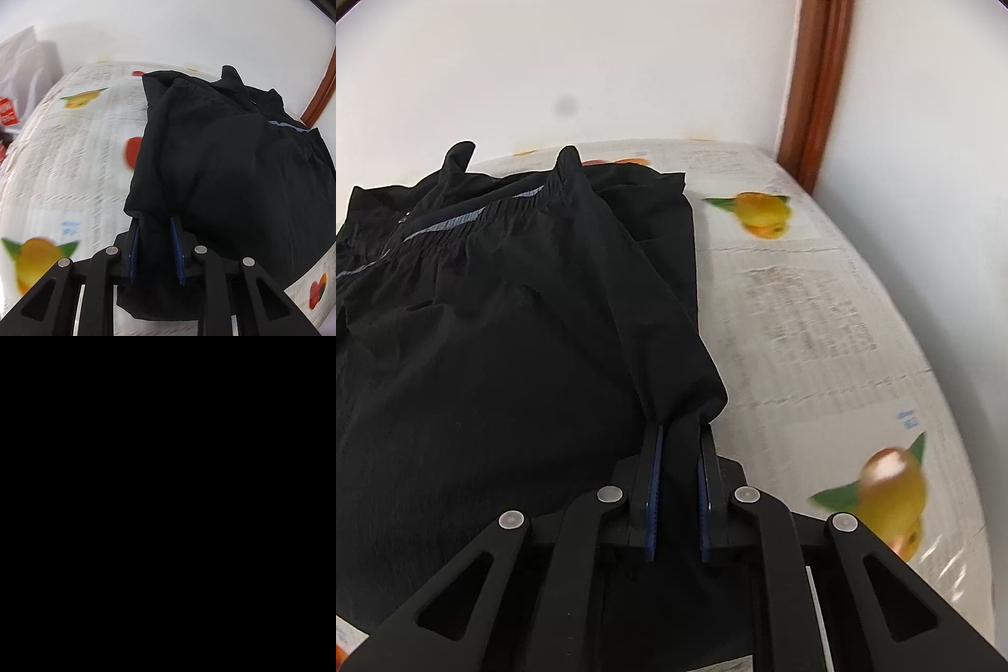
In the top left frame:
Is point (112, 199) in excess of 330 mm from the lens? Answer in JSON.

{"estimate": false}

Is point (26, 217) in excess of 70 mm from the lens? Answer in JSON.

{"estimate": true}

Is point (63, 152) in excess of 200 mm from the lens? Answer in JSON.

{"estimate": false}

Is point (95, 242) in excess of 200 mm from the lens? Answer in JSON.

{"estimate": false}

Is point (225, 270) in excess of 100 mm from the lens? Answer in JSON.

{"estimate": false}

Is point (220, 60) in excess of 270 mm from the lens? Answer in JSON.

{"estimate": true}

